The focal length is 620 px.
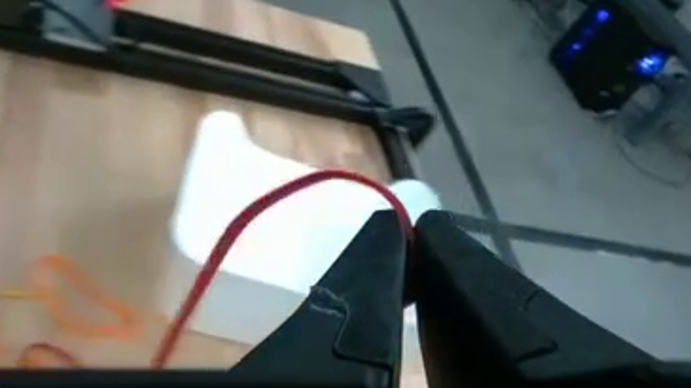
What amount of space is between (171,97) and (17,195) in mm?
171

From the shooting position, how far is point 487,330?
0.068 m

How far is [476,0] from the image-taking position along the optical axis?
11.533 ft

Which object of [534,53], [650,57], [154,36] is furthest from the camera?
[534,53]

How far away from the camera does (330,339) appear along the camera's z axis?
6.5cm

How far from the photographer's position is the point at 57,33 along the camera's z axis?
50.7 cm

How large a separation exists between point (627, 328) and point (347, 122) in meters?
1.833

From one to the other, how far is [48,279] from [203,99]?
0.766ft

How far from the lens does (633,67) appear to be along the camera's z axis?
9.773 feet

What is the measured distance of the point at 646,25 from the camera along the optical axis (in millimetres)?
2960

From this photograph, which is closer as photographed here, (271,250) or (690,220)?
(271,250)

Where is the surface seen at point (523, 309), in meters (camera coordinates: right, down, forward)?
(0.020, 0.013, 0.071)

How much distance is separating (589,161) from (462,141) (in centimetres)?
76.1

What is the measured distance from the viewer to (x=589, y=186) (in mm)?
2661

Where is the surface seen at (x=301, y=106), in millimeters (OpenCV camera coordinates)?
(-44, -90, 626)

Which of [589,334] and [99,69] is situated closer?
[589,334]

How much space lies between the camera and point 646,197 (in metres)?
2.839
